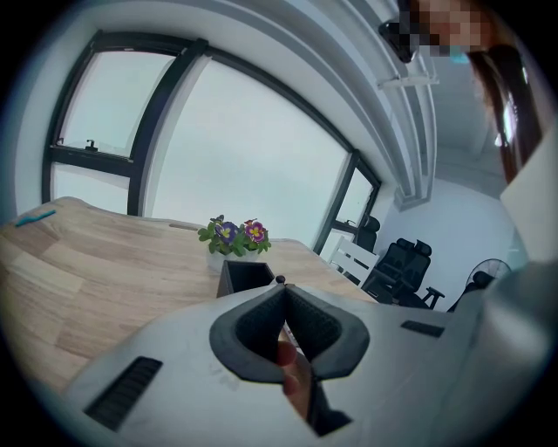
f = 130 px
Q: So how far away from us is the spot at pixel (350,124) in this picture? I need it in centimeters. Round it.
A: about 88 centimeters
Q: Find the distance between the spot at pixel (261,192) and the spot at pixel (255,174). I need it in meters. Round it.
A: about 0.14 meters
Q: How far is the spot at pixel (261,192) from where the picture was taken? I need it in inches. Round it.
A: about 39 inches
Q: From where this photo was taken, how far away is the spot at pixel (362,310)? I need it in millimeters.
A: about 62 millimeters
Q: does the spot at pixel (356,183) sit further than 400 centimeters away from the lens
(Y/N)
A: N
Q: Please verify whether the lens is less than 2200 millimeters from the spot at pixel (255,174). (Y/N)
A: Y
